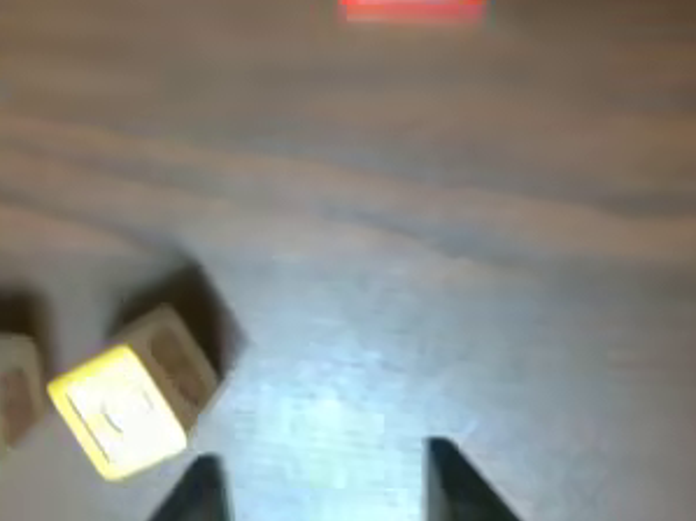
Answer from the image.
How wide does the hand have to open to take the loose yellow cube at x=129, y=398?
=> It measures about 4.1 cm.
